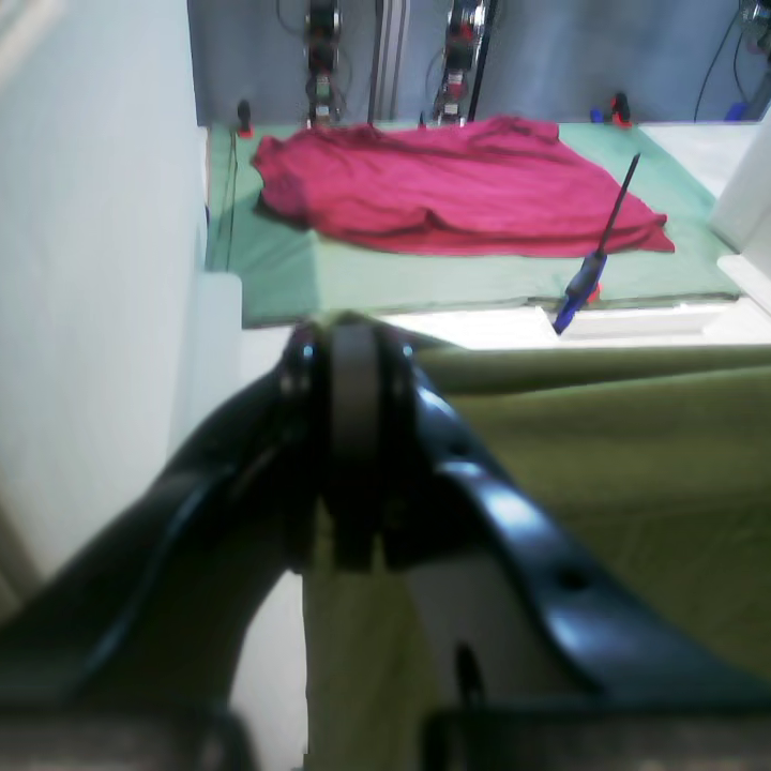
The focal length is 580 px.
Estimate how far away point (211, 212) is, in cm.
99.9
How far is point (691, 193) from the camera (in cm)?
102.2
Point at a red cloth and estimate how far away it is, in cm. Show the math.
Pixel: (480, 189)
Edges: (263, 181), (617, 188)
Span in pixels = sqrt((617 - 263)**2 + (188 - 181)**2) = 354 px
Actual span ~ 62.3 cm
Depth = focal length * actual span / span in pixels = 580 * 62.3 / 354 = 102.1 cm
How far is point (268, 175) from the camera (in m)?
1.054
